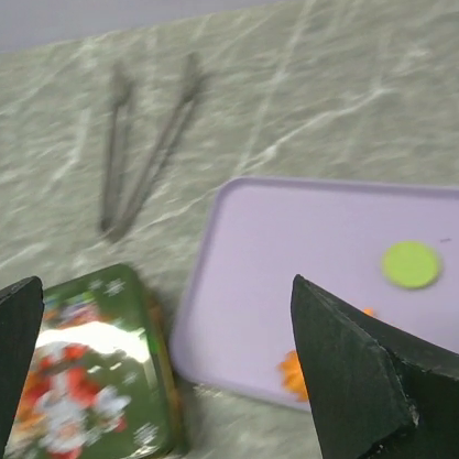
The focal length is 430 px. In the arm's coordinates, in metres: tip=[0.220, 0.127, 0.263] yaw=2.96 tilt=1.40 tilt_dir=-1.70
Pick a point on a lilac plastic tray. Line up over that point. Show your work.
Lilac plastic tray: pixel (274, 228)
Going straight down, the gripper lands at: (270, 401)
Offset right in the picture ≈ 0.019 m
Offset up in the picture ≈ 0.167 m
Picture right, in the arm's axes = (cos(yaw), sin(yaw)) = (cos(2.96), sin(2.96)) = (-0.984, 0.181)
Picture up, in the arm's axes = (-sin(yaw), cos(yaw)) = (-0.181, -0.984)
Move = offset right · picture right + offset up · picture up = 0.019 · (-0.984, 0.181) + 0.167 · (-0.181, -0.984) = (-0.049, -0.161) m
New position = tip + move = (0.220, 0.127) + (-0.049, -0.161) = (0.171, -0.034) m
Distance to move = √((-0.049)² + (-0.161)²) = 0.168 m
Lined up already (within 0.02 m)? 0.168 ≥ 0.02, so no
